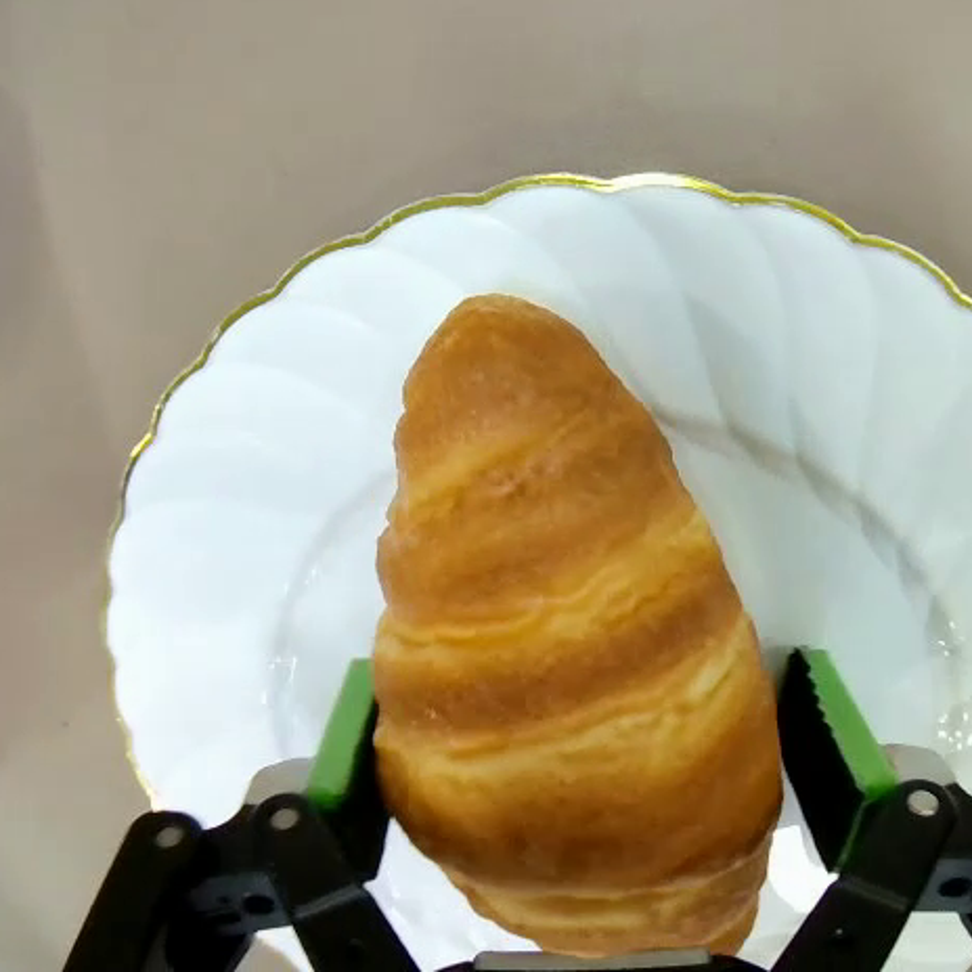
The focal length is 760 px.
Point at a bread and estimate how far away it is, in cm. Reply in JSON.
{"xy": [556, 593], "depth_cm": 10.0}
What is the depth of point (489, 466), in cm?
10.0
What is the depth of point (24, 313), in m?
0.15
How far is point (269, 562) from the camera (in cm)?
14.2
